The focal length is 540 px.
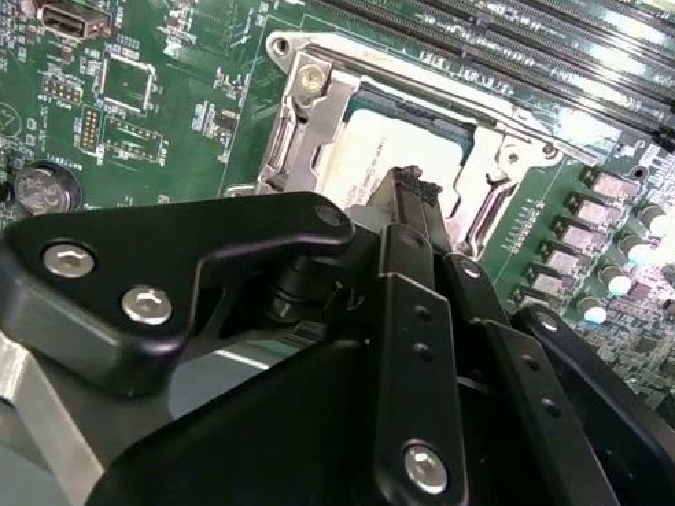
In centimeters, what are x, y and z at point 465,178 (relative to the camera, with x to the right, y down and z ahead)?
(4.3, -2.5, 17.7)

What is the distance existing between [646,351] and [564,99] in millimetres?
112

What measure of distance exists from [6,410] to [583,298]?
18.7 centimetres

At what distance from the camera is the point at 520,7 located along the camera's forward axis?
154 millimetres

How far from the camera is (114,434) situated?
0.224 feet

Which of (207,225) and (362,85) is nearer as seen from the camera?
(207,225)

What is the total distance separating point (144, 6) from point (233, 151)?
5.2 cm

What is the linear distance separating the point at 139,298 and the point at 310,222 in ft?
0.14

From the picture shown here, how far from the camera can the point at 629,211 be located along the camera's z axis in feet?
0.60

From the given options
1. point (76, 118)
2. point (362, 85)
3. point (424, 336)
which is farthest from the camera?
point (76, 118)

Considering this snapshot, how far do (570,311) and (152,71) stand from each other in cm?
17.3

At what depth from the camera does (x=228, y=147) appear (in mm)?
188

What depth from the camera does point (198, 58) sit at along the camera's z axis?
0.571 ft

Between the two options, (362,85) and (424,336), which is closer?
(424,336)

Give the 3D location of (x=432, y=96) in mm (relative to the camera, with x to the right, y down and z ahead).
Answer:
(30, -50, 169)

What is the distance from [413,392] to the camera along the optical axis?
0.242 ft

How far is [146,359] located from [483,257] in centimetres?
15.1

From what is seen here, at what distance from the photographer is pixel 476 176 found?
0.18 m

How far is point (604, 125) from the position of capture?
0.17m

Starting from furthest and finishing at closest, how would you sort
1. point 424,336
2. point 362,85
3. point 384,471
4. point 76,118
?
point 76,118
point 362,85
point 424,336
point 384,471

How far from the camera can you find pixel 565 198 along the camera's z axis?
184 mm

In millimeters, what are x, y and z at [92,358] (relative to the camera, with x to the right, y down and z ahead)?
(-31, 13, 70)

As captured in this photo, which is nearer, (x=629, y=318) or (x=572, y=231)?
(x=572, y=231)
